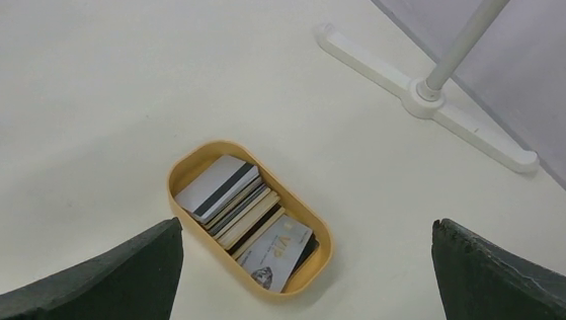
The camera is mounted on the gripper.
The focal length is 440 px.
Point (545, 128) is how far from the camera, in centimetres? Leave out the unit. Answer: 62.9
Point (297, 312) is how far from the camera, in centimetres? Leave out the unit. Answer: 45.4
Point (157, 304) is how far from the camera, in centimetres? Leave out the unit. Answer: 12.4
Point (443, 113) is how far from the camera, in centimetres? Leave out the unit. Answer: 61.8
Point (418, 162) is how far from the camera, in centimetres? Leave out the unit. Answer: 58.4
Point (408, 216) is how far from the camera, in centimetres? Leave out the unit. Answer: 53.8
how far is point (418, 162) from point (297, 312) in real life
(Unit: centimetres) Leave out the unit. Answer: 26.5
